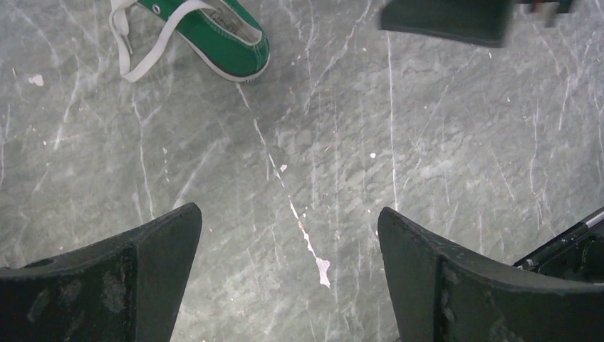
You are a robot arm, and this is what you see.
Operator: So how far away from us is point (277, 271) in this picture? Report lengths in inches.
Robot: 13.8 inches.
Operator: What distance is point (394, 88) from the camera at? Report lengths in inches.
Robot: 15.3 inches.
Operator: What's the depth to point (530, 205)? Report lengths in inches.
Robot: 17.1 inches.
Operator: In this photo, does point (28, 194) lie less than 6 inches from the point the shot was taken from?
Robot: No.
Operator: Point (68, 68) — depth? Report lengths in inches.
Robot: 12.0 inches.
